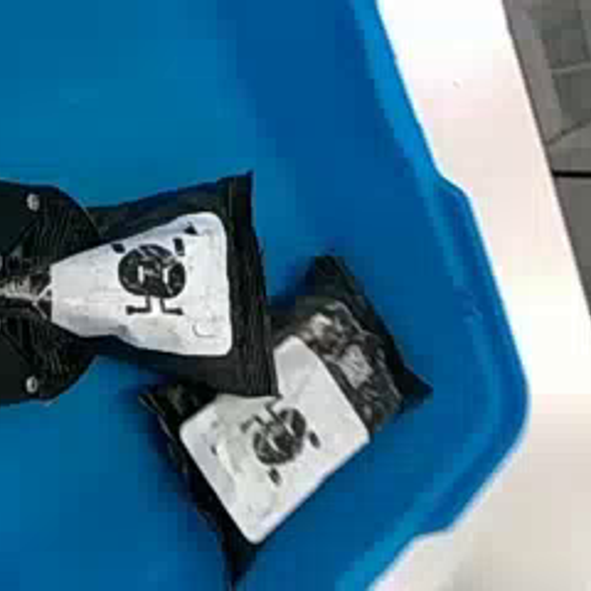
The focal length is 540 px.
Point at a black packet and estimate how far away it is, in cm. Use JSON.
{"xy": [286, 437], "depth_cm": 21.4}
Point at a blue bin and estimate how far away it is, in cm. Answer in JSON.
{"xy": [119, 102], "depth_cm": 21.2}
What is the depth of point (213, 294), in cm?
17.5
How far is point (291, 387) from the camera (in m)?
0.217
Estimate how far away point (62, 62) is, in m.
0.200
